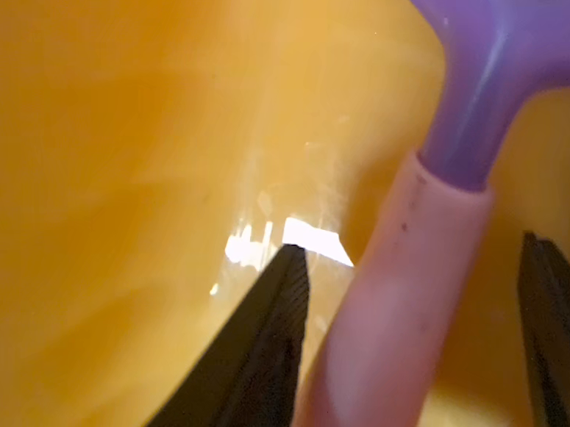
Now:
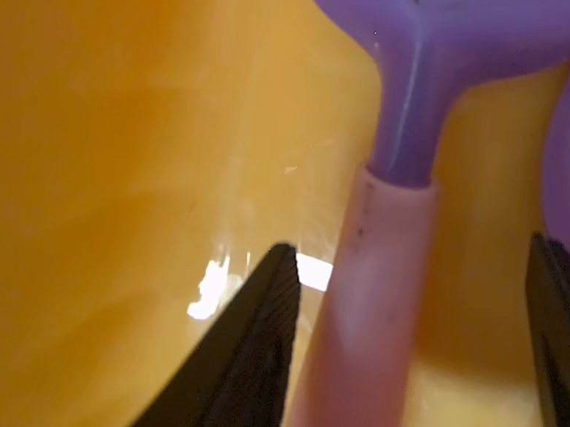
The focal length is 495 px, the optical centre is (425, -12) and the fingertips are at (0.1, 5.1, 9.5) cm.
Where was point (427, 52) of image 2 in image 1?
[508, 44]
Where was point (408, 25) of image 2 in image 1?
[490, 9]
